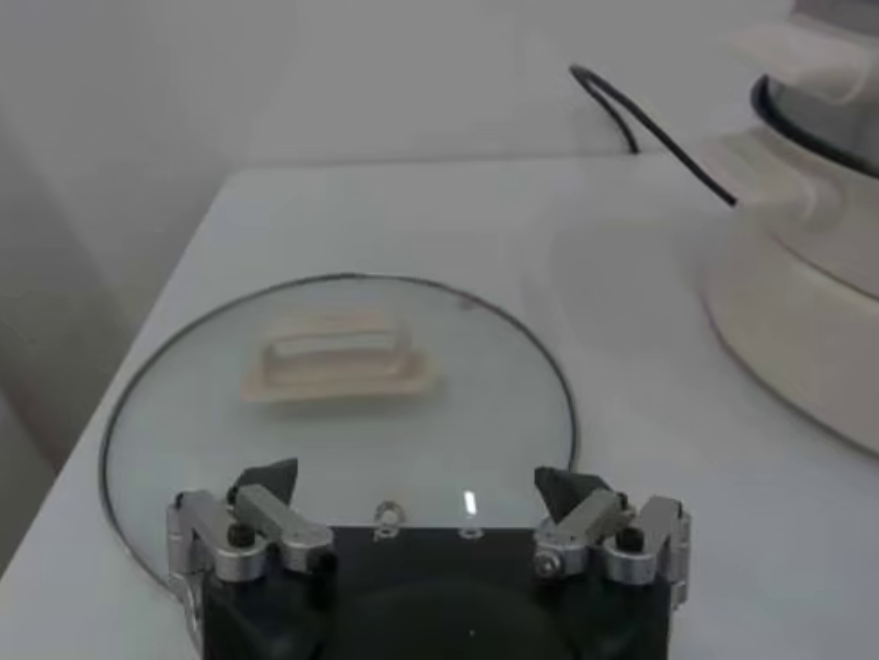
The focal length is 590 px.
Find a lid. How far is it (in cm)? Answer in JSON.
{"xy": [442, 434], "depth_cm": 34.6}
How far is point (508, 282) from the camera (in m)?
0.473
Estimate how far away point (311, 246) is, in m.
0.529
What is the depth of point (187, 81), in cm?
60.8
